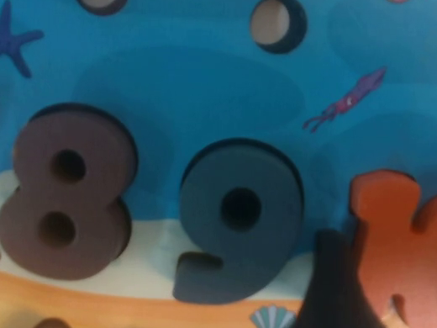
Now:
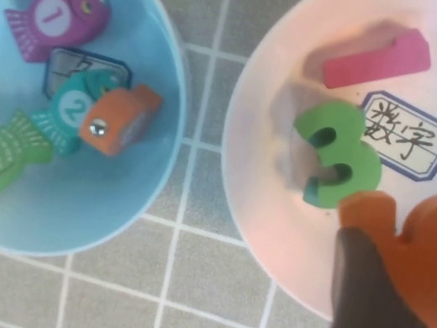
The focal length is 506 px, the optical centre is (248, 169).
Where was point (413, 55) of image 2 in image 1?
out of view
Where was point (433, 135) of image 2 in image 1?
out of view
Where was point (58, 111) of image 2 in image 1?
out of view
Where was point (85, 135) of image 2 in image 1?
out of view
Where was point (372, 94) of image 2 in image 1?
out of view
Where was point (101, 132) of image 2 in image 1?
out of view
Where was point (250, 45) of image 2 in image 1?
out of view
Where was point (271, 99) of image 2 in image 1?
out of view
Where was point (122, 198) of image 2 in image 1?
out of view
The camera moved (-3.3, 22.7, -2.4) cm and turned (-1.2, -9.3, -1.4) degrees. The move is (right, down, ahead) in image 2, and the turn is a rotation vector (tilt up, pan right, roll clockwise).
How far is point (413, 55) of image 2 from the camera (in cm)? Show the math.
In image 1: out of view, so can't triangulate
Depth by eye ≈ 18.5 cm
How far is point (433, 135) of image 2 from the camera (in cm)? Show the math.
In image 1: out of view, so can't triangulate
Depth by eye ≈ 20.0 cm
